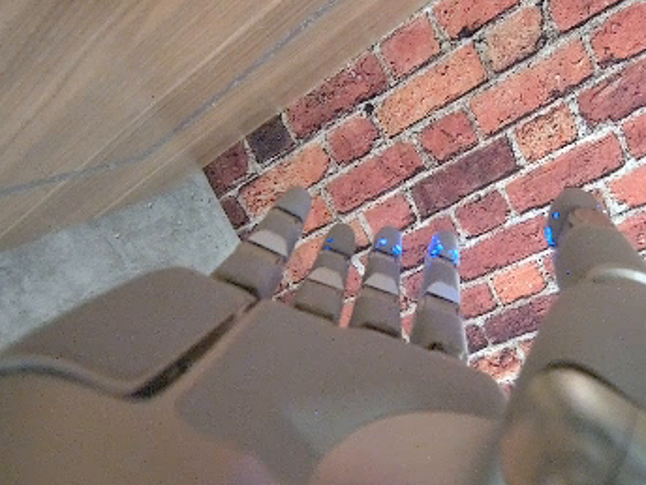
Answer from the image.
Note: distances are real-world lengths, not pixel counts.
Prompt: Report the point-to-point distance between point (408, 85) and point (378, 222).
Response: 22.8 cm

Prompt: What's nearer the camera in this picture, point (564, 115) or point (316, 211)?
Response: point (564, 115)

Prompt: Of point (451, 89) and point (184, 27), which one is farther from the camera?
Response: point (451, 89)

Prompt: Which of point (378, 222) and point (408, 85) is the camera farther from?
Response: point (378, 222)

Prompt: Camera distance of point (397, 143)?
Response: 68.6 cm

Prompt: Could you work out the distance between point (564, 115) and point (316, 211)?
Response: 45.2 cm

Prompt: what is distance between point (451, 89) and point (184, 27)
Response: 42.8 cm

